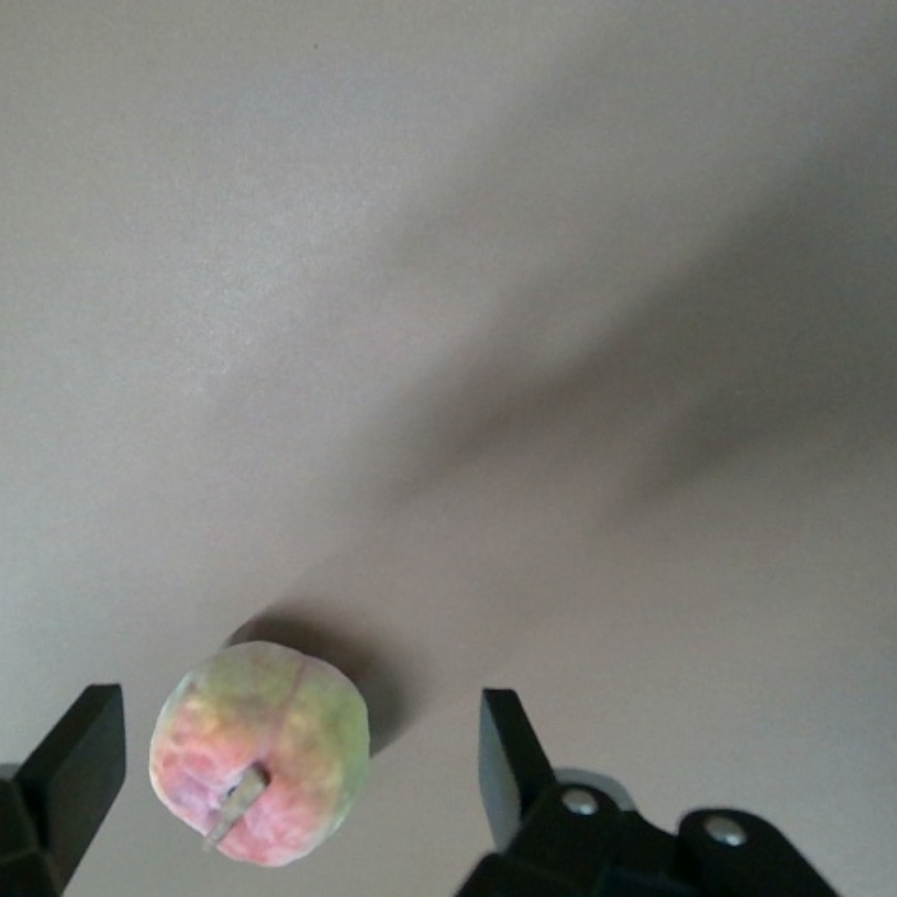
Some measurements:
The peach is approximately 7.1 centimeters in width.
